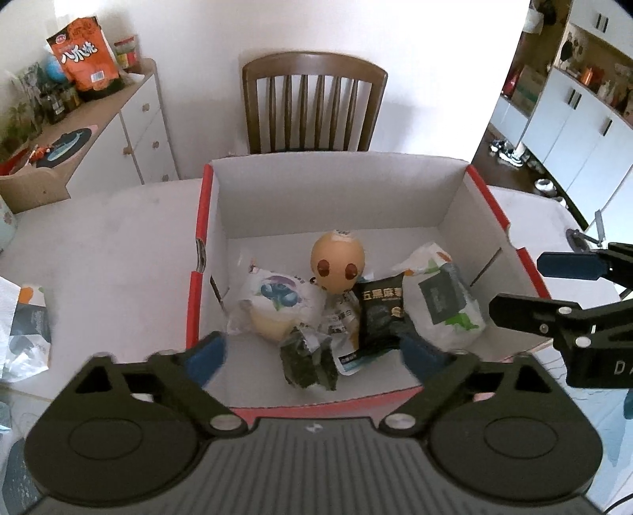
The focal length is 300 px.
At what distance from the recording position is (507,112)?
1.98 m

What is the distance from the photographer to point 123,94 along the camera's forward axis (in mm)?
559

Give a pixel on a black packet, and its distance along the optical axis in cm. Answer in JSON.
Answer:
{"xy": [379, 313], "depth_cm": 23.9}

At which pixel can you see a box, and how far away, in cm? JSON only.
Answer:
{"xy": [336, 190], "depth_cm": 29.7}

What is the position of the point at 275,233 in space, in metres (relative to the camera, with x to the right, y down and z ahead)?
(-0.043, -0.035, 0.335)

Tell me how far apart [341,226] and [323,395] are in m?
0.19

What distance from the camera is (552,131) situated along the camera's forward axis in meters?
1.56

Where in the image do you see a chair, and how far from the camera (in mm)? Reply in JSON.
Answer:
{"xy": [314, 103], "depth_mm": 900}

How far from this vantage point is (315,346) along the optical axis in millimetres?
201

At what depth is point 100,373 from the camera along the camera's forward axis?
7.1 centimetres

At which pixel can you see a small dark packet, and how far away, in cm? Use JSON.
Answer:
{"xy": [308, 362], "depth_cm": 20.1}

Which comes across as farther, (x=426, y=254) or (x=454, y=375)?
(x=426, y=254)

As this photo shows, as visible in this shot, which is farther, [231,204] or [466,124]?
[466,124]

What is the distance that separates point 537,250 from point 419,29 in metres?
0.81

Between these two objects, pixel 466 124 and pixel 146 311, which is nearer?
pixel 146 311

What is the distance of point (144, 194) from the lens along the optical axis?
0.37 metres

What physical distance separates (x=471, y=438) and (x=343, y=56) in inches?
38.59

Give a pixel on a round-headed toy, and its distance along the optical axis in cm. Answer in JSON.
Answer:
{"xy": [337, 263], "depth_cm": 22.9}

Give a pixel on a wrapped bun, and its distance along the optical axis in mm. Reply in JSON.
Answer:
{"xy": [277, 305], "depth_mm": 237}

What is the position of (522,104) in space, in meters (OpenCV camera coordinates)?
(1.780, -1.362, 1.790)

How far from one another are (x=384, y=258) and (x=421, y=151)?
999mm

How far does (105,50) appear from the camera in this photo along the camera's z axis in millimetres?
446

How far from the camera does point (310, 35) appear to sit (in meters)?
0.71
